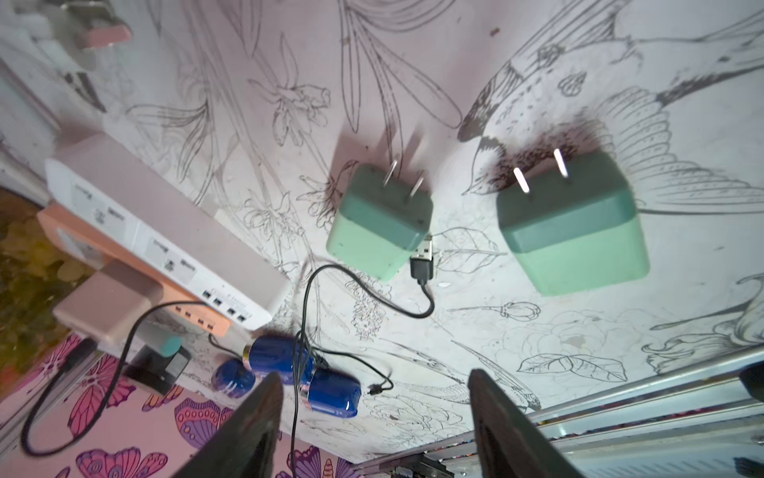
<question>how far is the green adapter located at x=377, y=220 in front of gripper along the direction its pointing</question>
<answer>4.7 centimetres</answer>
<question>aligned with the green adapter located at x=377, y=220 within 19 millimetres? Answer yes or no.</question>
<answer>No</answer>
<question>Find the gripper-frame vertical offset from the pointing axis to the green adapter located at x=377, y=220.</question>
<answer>Up 4.0 centimetres</answer>
